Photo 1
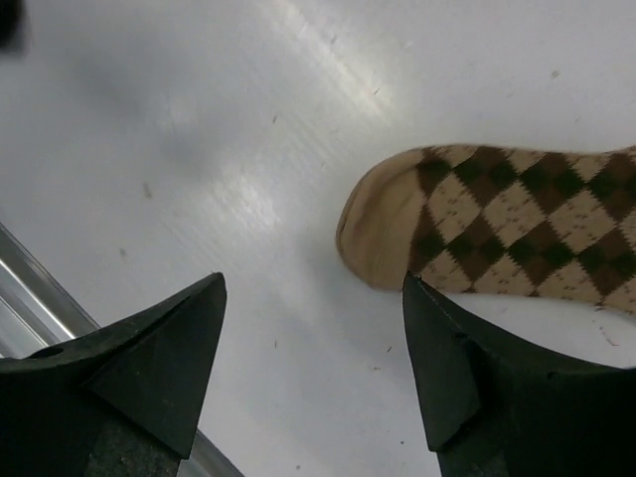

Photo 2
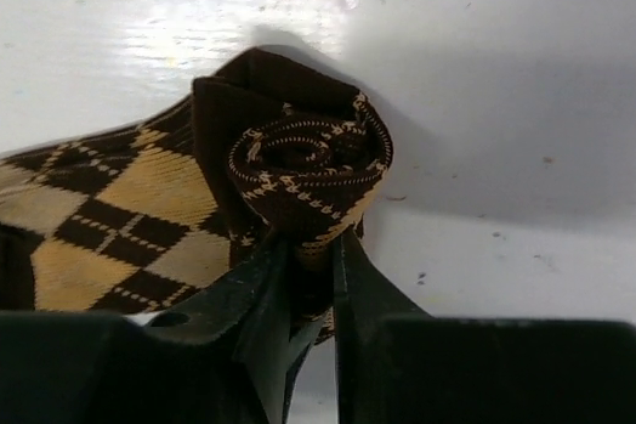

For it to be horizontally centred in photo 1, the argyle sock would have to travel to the left.
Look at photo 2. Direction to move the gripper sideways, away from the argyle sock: right.
